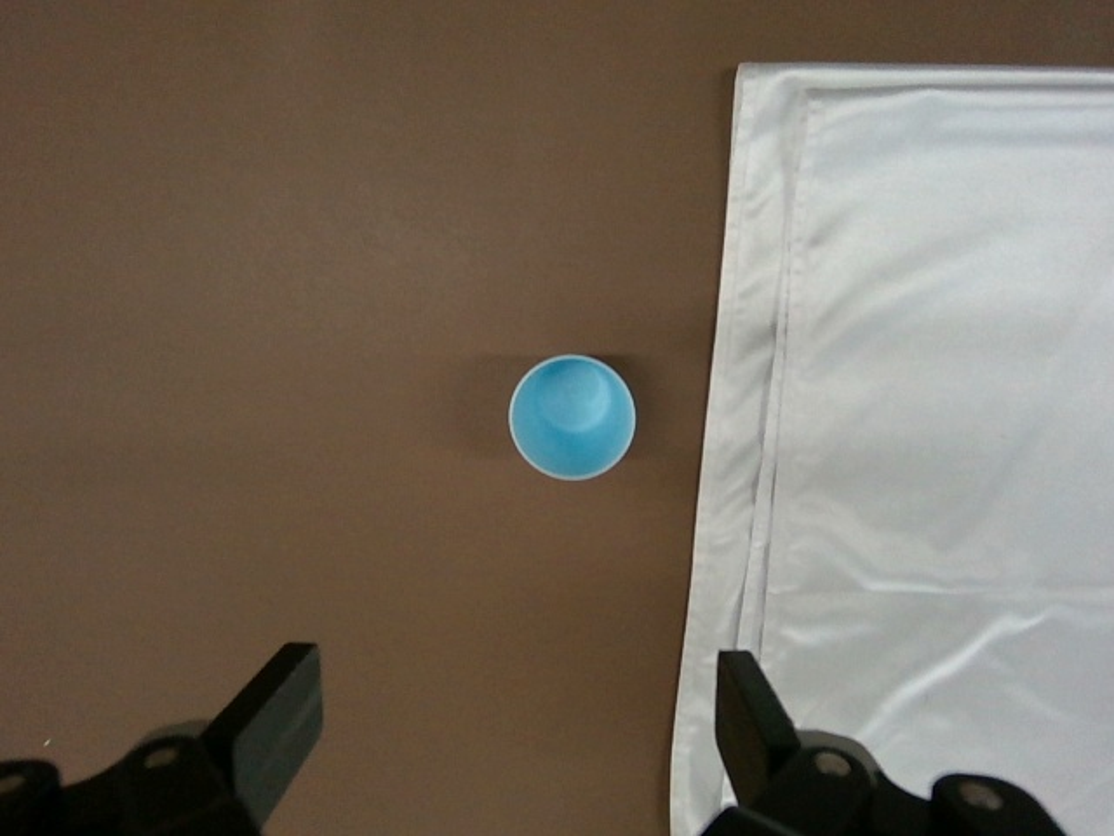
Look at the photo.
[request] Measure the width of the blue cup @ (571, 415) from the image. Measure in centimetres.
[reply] About 8.5 cm
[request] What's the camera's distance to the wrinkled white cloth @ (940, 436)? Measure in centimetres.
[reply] About 48.7 cm
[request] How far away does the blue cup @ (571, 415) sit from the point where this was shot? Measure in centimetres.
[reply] About 48.4 cm
